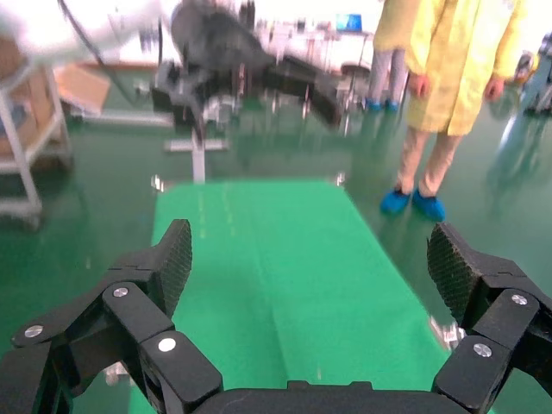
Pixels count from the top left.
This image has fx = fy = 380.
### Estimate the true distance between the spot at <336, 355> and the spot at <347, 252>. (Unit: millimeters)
roughly 262 mm

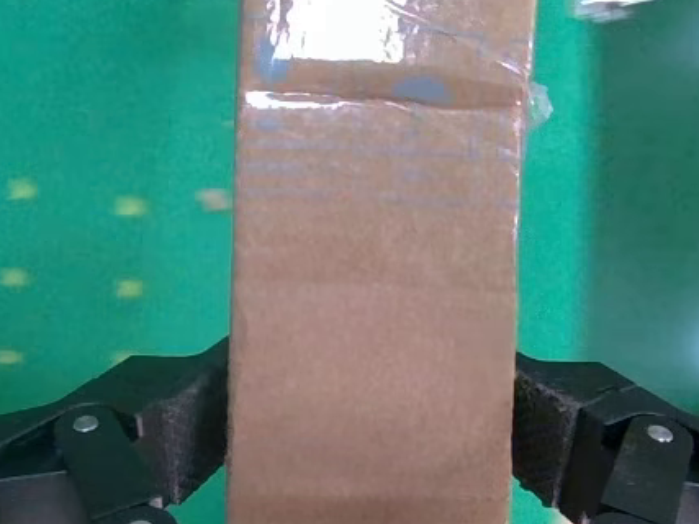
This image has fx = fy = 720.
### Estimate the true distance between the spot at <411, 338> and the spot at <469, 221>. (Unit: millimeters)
roughly 23 mm

